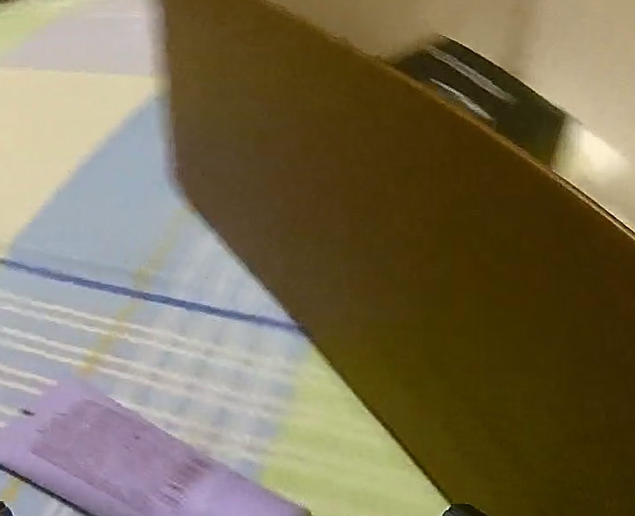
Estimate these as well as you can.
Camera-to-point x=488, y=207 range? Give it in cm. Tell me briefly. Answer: It's about 13.7 centimetres away.
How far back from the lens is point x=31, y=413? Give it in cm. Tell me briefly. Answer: The depth is 20.0 centimetres.
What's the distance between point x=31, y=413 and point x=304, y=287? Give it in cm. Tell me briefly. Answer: It's about 10.3 centimetres.
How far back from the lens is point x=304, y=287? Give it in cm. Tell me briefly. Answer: Roughly 22.8 centimetres.
